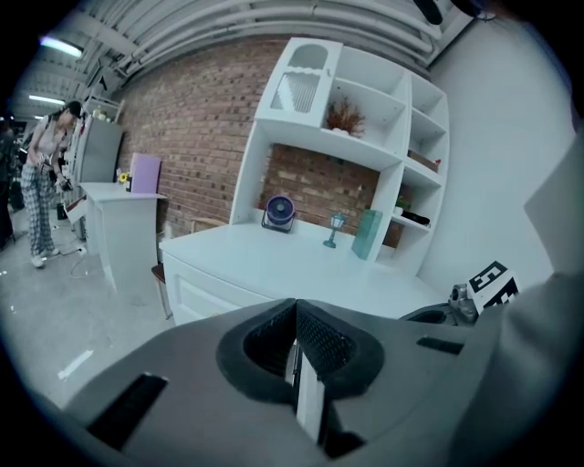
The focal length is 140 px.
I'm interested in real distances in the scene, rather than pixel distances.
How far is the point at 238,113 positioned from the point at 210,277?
1113mm

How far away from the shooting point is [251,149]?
0.573 m

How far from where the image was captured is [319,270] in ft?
1.348

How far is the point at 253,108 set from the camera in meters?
0.768

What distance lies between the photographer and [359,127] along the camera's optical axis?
619 mm

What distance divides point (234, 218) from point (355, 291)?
0.584 meters

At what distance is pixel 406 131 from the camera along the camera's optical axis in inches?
17.87

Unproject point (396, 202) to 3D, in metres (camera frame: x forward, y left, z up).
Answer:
(0.579, -0.504, 0.142)

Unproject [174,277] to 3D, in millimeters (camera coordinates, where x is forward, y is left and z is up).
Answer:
(289, 317, -123)

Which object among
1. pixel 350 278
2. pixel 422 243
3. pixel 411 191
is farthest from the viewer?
pixel 411 191

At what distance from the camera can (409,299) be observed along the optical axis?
332 mm

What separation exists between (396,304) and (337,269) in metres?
0.212

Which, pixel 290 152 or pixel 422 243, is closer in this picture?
pixel 422 243

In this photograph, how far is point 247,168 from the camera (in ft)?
1.989

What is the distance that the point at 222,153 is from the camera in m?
0.850

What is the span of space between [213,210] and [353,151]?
3.254 ft

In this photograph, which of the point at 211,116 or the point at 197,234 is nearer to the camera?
the point at 197,234

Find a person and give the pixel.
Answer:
(41, 181)
